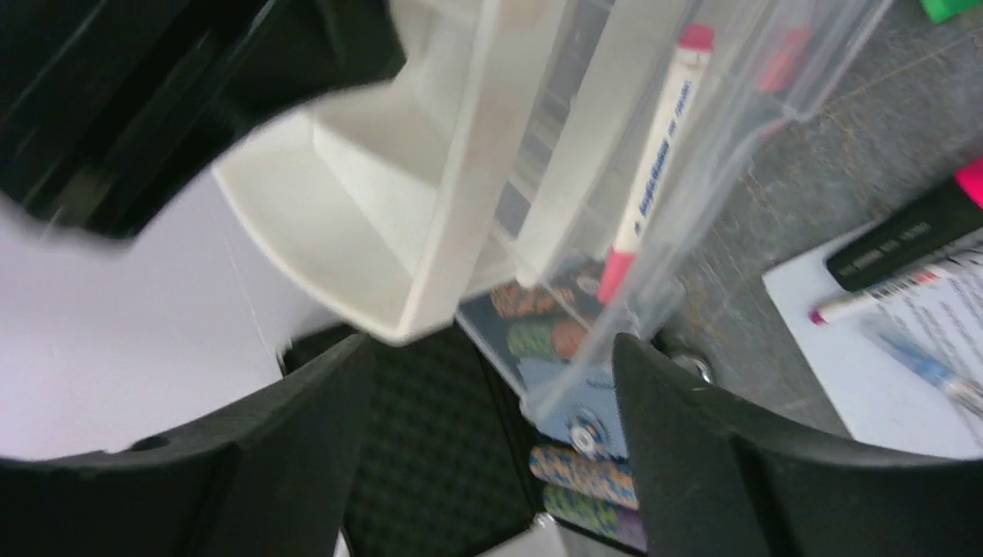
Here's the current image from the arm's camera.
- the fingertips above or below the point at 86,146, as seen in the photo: below
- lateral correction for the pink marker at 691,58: right by 7.0 centimeters
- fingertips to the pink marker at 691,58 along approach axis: 9.1 centimeters
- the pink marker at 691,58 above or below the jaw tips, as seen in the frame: above
